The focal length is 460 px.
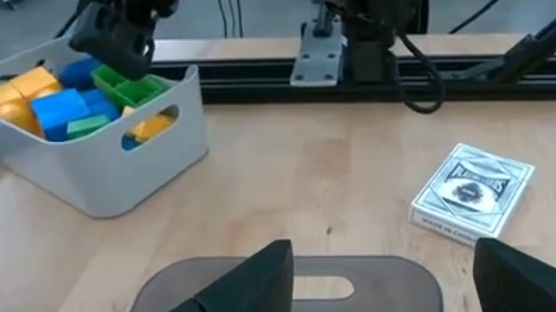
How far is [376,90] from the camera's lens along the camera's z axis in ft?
1.560

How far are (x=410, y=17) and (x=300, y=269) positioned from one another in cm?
31.7

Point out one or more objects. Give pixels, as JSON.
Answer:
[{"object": "clear dark-tinted tub", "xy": [306, 297]}]

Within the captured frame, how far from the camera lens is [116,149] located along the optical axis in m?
0.358

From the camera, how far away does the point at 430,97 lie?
46.7 cm

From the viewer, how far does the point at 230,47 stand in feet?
2.068

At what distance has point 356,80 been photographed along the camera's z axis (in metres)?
0.488

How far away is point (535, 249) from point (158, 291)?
24.9 cm

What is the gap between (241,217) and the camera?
36.8 cm

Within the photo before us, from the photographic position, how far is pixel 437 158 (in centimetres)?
39.4

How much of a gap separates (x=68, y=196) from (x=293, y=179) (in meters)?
0.181

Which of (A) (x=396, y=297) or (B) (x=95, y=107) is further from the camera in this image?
(B) (x=95, y=107)

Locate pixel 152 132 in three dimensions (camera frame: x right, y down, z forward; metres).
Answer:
(-0.100, -0.018, 0.387)

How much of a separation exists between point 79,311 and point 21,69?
0.898 ft

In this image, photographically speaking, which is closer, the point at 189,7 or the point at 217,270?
the point at 217,270

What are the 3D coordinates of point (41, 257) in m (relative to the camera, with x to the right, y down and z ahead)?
(-0.174, 0.077, 0.361)

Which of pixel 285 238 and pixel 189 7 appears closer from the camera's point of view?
pixel 285 238

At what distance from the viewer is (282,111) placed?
48.9 cm
